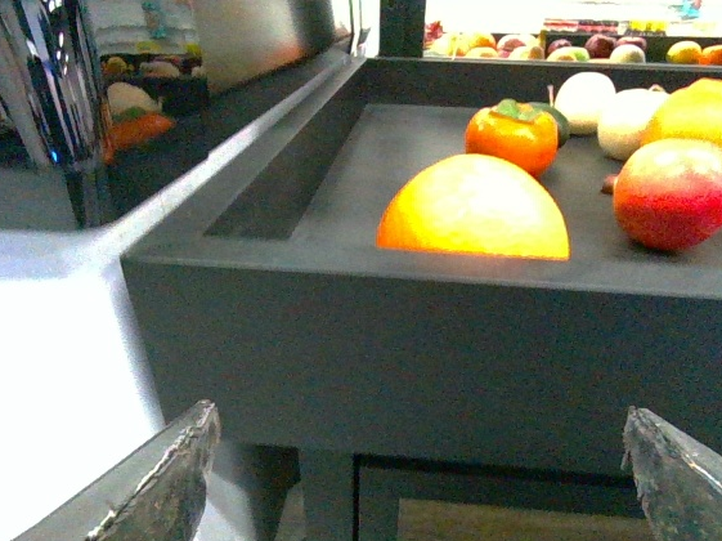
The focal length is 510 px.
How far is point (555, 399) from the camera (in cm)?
20.6
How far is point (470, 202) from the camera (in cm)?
23.2
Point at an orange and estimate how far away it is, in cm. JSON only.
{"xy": [471, 202], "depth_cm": 23.2}
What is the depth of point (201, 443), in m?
0.09
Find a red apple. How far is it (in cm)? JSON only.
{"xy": [677, 189], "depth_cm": 32.0}
